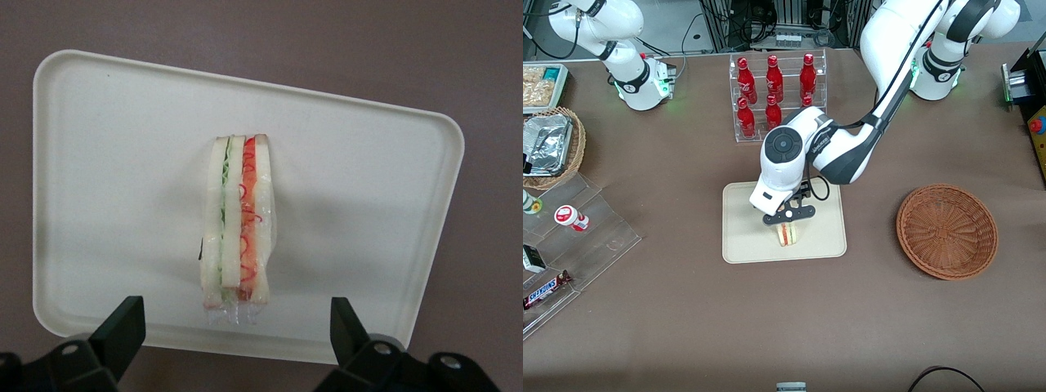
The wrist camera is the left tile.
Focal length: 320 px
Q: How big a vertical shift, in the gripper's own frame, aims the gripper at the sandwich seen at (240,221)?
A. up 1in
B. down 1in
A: A. up 1in
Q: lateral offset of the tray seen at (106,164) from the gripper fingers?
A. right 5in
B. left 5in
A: B. left 5in
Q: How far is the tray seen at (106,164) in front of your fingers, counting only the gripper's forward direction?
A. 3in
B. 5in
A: B. 5in
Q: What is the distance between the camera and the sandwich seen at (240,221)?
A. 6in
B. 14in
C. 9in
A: C. 9in
